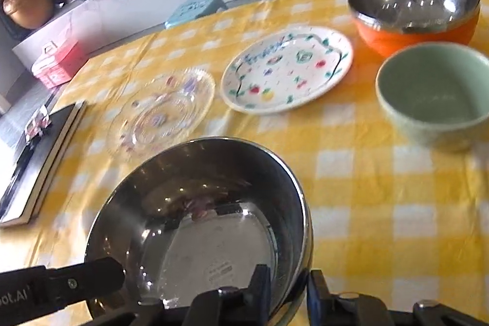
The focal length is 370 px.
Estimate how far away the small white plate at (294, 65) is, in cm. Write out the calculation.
True span ≈ 14.7 cm
Edges: (221, 95), (351, 44)
Span in the image = √((351 − 221)² + (95 − 44)²) = 140 px
Depth = focal length × true span ÷ span in the image = 370 × 14.7 ÷ 140 = 38.9 cm
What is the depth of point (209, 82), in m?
0.405
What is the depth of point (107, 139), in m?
0.424
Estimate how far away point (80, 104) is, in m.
0.490
